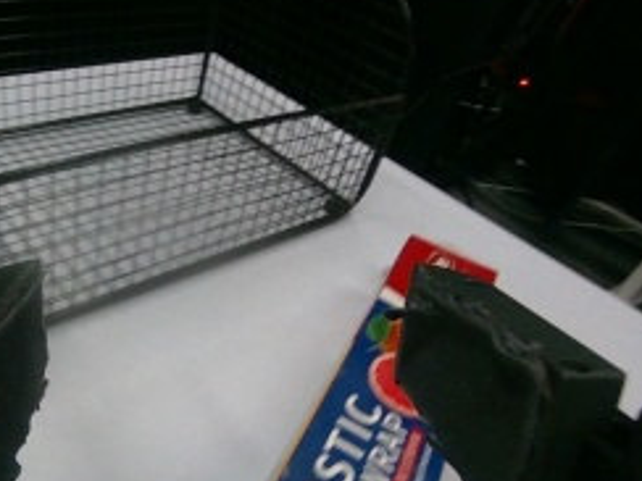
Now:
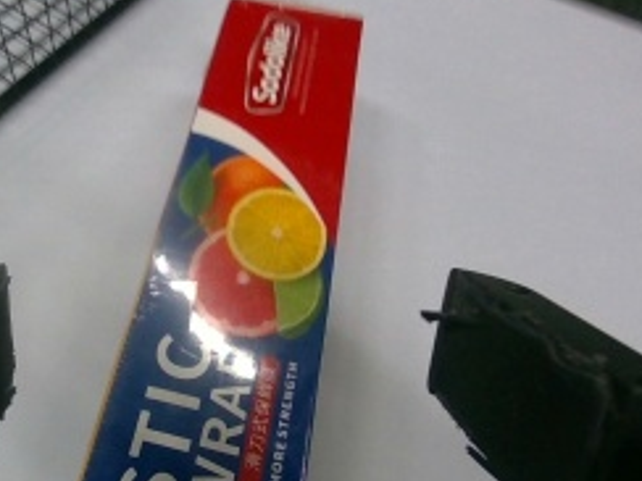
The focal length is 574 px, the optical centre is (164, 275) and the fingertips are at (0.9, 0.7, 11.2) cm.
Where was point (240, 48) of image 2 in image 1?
[414, 263]
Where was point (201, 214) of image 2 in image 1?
[381, 341]
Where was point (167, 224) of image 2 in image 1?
[358, 340]
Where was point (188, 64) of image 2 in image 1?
[359, 271]
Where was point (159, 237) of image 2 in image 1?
[352, 346]
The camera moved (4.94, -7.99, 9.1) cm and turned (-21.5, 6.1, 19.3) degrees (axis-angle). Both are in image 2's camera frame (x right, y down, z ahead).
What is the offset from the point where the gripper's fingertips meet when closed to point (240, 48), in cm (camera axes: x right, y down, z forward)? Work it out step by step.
In image 1: (414, 263)
Lens distortion: small
Without the rotation = (414, 263) rotated by (21.5, -6.1, -19.3) degrees = (311, -37)
Shift in y = -37 − 48 = -85 px
Pixels from centre = -37 − 275 = -312 px
Depth = (focal length × move down − pixels from centre × move ahead) ÷ shift = (574 × (-7.99) − (-312) × 9.1) ÷ (-85) = (-4586.26 − (-2839.2)) ÷ (-85) = -1747.06 ÷ (-85) = 20.6 cm
Right of the camera = (x − centre x) × depth ÷ focal length = (240 − 164) × 20.6 ÷ 574 = 2.7 cm
Down from the camera = (y − centre y) × depth ÷ focal length = (48 − 275) × 20.6 ÷ 574 = -8.1 cm
Offset = (right, down, depth) − fingertips = (2.7, -8.1, 20.6) − (0.9, 0.7, 11.2) = (1.8, -8.8, 9.4) cm
If I closed now, would that point be between the fingertips? no
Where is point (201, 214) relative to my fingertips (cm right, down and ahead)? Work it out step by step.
In image 1: (381, 341)
Lens distortion: small
Without the rotation = (381, 341) rotated by (21.5, -6.1, -19.3) degrees = (296, 59)
Shift in y = 59 − 214 = -155 px
Pixels from centre = 59 − 275 = -216 px
Depth = (focal length × move down − pixels from centre × move ahead) ÷ shift = (574 × (-7.99) − (-216) × 9.1) ÷ (-155) = (-4586.26 − (-1965.6)) ÷ (-155) = -2620.66 ÷ (-155) = 16.9 cm
Right of the camera = (x − centre x) × depth ÷ focal length = (201 − 164) × 16.9 ÷ 574 = 1.1 cm
Down from the camera = (y − centre y) × depth ÷ focal length = (214 − 275) × 16.9 ÷ 574 = -1.8 cm
Offset = (right, down, depth) − fingertips = (1.1, -1.8, 16.9) − (0.9, 0.7, 11.2) = (0.2, -2.5, 5.7) cm
If I closed now, would that point be between the fingertips? no
